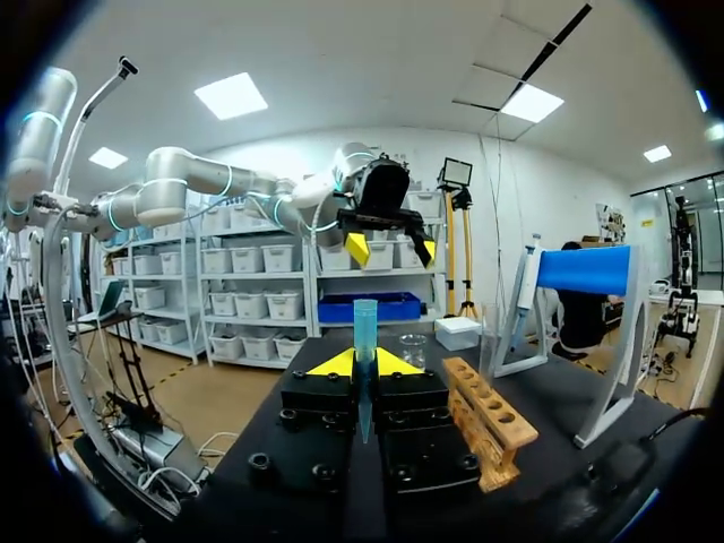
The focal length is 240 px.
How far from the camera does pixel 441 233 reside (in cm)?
221.8

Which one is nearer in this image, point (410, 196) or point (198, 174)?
point (198, 174)

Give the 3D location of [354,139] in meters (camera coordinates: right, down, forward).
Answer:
(-0.138, -1.443, 2.492)

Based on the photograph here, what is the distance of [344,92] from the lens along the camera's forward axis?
1832 mm

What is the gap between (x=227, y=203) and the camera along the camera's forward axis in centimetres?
242.1

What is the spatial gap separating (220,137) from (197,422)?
9.781 feet

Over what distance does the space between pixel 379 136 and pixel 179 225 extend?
2.454 m

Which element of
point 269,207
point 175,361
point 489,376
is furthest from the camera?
point 175,361

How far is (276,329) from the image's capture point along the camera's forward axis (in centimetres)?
224.7

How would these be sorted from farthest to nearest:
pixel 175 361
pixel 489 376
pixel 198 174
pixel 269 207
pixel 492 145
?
pixel 492 145 → pixel 175 361 → pixel 269 207 → pixel 198 174 → pixel 489 376

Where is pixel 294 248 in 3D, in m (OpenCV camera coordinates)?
(-0.634, -0.144, 2.039)

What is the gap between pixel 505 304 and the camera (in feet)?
8.173

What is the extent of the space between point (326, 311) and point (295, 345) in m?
0.451

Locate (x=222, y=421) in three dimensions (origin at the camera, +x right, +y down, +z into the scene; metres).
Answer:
(-0.955, 1.038, 1.106)

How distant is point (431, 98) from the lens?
191.9 centimetres

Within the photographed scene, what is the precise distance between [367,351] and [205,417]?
178.0 cm

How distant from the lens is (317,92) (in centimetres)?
179.7

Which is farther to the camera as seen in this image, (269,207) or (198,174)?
(269,207)

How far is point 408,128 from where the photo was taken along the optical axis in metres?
2.500

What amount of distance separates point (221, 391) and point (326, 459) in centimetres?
210.2

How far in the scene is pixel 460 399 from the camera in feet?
1.096

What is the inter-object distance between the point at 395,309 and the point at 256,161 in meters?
2.325

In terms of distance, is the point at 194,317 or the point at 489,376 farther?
the point at 194,317
